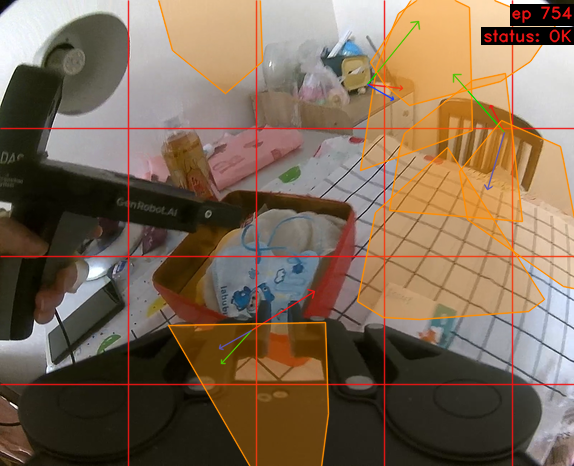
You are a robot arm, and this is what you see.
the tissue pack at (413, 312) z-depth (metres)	0.234
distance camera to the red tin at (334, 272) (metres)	0.258
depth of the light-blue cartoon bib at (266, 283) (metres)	0.255
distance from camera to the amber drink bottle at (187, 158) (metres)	0.375
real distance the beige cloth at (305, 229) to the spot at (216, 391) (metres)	0.247
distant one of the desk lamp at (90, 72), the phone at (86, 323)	phone
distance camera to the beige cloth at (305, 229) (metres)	0.291
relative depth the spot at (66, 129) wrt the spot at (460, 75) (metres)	-0.300
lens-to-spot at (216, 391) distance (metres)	0.053
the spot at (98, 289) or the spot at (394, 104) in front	spot at (98, 289)
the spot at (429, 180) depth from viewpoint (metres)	0.415
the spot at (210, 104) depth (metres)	0.683
